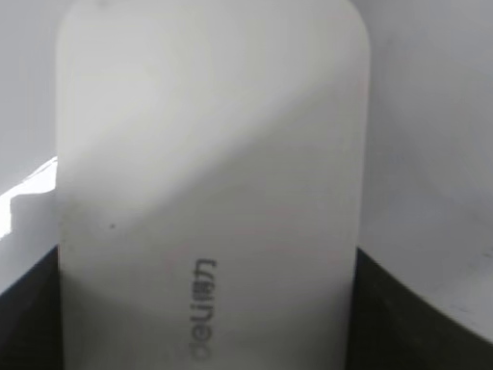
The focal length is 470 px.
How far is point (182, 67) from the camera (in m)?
0.088
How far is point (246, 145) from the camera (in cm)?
9.0
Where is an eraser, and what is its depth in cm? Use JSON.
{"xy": [204, 178], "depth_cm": 9.1}
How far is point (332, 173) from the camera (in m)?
0.091
